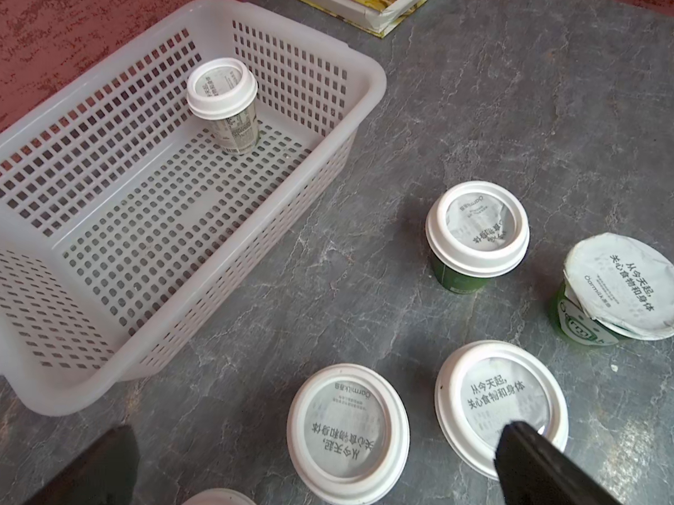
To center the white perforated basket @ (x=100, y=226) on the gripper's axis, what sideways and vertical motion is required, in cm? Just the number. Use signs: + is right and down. (-23.5, 9.3)
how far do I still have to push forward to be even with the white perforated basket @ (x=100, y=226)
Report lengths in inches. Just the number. 11.9
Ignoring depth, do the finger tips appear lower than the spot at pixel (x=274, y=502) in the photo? no
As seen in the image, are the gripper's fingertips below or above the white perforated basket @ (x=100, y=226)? below
